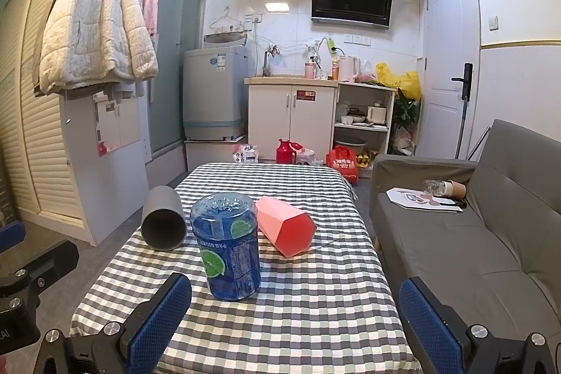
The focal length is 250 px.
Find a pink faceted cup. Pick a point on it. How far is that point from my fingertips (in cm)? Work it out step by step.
Where the fingertips would meet: pixel (299, 272), depth ≈ 12.9 cm
Pink faceted cup: pixel (285, 225), depth ≈ 32.3 cm
Forward = object depth − fingertip depth = 32.3 − 12.9 = 19.4 cm
Right of the fingertips ≈ -1.7 cm
Down from the fingertips ≈ -0.9 cm
Straight-line distance = √(forward² + right² + down²) = √(19.4² + (-1.7)² + (-0.9)²) = 19.5 cm
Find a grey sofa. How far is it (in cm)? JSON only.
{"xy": [500, 248], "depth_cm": 70.1}
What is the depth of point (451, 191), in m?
1.031
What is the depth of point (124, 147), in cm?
124.1
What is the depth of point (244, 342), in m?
0.219
